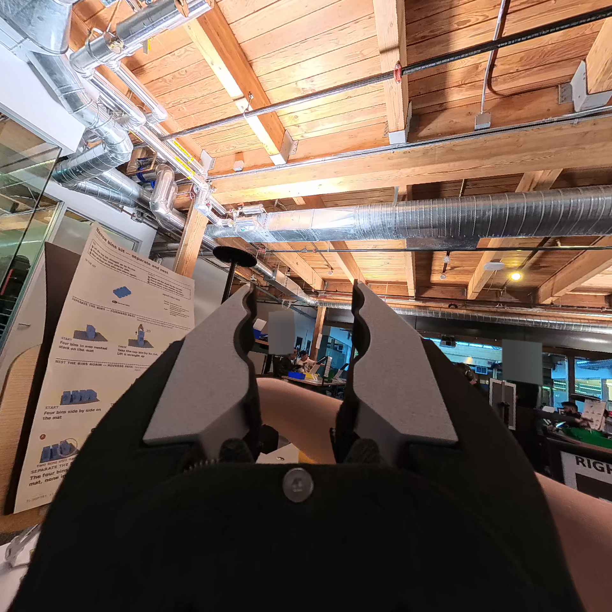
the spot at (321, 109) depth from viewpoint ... 2.48 m
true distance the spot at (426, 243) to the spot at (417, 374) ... 3.15 m
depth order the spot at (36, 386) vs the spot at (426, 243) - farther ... the spot at (426, 243)
